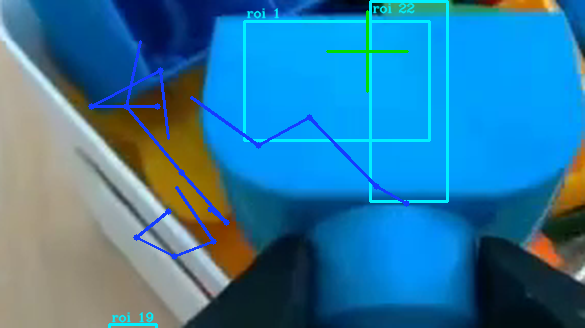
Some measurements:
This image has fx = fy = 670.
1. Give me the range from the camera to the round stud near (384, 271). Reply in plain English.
I'd say 3.8 inches.
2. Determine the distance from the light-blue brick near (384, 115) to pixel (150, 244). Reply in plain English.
2.9 inches or so.
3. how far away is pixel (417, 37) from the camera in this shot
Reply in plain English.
Estimated at 4.6 inches.
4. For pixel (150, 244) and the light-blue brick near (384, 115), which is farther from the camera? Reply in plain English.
My answer is pixel (150, 244).
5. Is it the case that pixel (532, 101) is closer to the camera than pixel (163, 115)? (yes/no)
Yes.
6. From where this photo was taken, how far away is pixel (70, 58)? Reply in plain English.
Maybe 5.7 inches.
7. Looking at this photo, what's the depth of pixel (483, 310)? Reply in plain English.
About 3.9 inches from the camera.
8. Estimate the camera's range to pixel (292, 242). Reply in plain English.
Approximately 4.0 inches.
